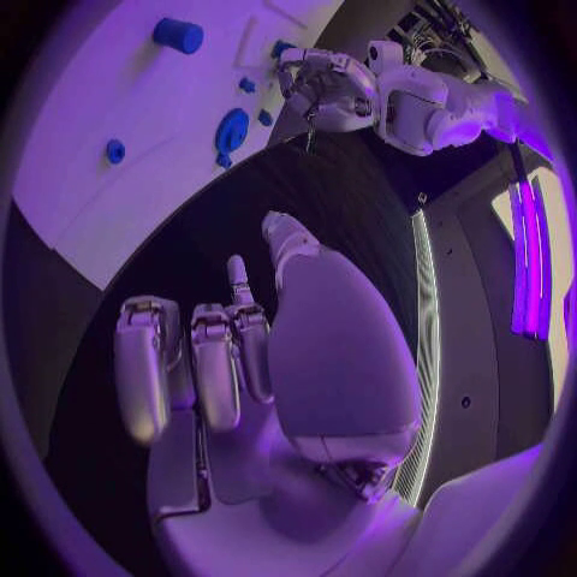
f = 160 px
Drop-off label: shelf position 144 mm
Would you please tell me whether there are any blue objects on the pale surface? Yes, there are several.
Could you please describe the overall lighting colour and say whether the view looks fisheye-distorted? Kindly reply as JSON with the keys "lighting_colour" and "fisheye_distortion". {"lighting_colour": "purple", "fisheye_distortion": true}
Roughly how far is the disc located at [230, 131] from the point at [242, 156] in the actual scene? 4.3 in
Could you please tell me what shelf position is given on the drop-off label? The shelf position given is 144 mm.
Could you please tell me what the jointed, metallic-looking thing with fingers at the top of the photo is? A robotic hand
